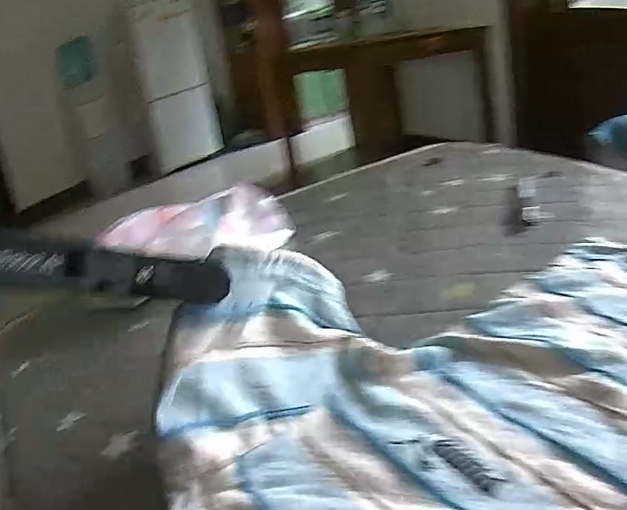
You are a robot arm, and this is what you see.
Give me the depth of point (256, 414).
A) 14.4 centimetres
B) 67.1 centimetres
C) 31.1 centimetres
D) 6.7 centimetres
C
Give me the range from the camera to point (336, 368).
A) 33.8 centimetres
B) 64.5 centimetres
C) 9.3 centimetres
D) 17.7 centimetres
A
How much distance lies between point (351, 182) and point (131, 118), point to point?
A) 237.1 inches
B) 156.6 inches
B
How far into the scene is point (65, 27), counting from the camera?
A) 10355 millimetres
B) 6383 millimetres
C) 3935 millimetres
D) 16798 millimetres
C
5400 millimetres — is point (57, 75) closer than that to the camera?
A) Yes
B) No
A
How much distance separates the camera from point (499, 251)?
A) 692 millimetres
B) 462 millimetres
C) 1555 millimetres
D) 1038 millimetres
B
